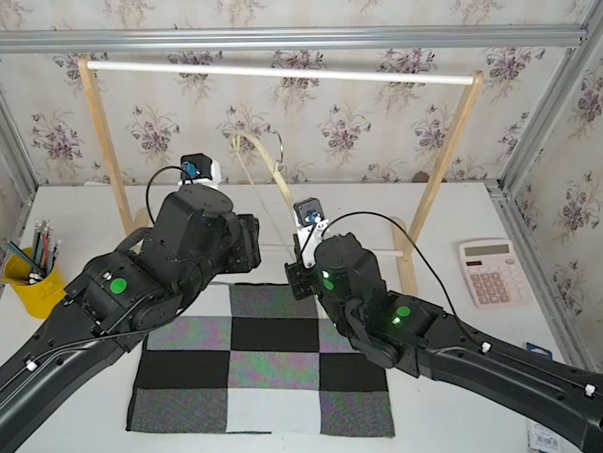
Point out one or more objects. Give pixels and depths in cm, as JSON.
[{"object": "coloured pencils bunch", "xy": [38, 266], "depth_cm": 95.7}]
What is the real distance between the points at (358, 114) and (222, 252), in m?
0.694
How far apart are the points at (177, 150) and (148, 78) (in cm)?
19.3
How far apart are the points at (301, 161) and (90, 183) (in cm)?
52.9
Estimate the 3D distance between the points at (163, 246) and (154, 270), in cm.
2.8
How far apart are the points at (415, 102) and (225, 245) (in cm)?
72.2
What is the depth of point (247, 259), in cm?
59.7
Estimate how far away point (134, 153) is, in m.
1.198
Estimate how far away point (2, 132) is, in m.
1.110
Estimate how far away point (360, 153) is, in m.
1.217
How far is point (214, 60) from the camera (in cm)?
103.9
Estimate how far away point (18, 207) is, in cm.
123.4
